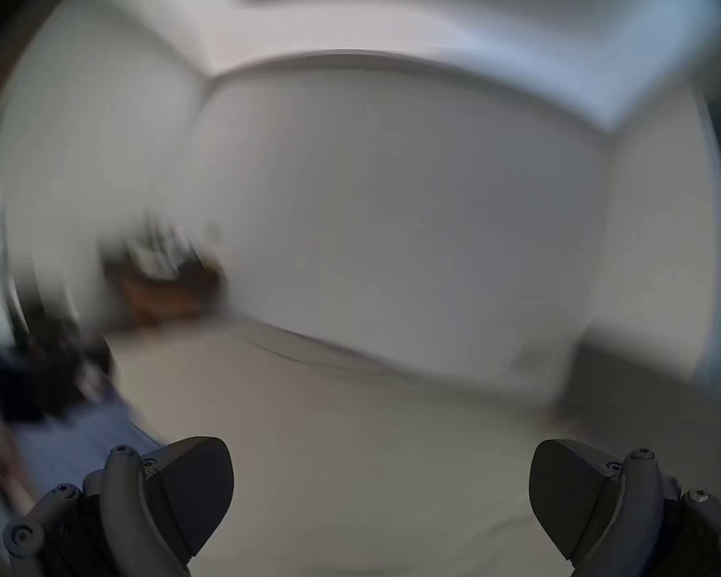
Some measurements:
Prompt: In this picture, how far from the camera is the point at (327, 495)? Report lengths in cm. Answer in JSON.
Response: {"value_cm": 46.8}

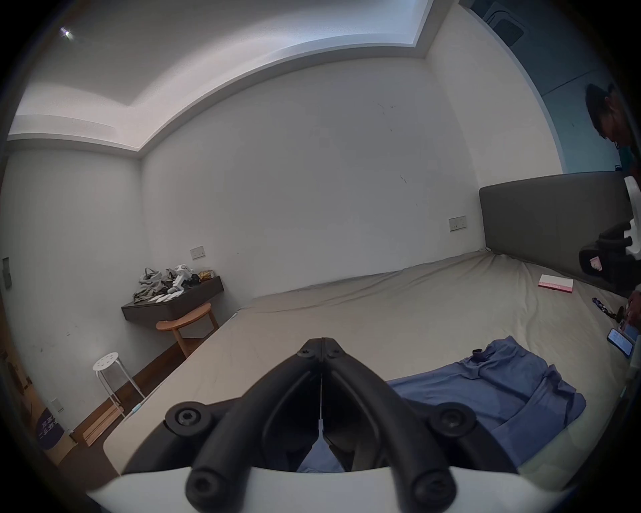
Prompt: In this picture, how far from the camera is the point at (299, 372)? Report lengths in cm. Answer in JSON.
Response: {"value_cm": 7.5}

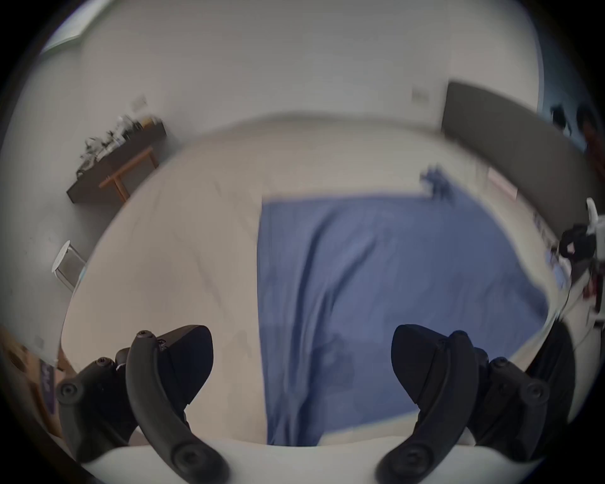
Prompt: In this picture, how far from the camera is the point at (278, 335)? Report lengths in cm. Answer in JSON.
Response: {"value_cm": 21.4}

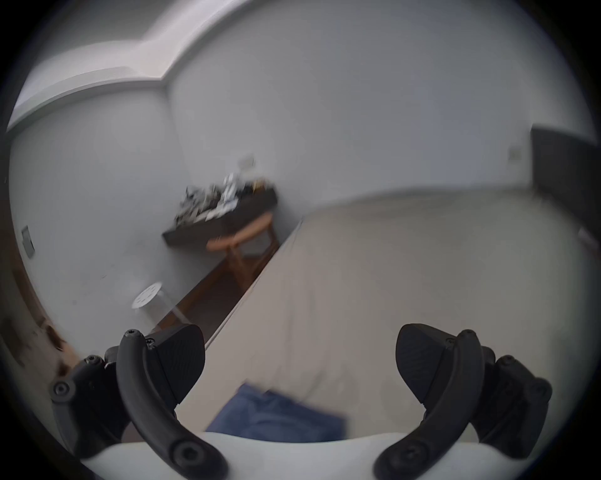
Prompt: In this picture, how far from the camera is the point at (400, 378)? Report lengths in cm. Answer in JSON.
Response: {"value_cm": 25.4}

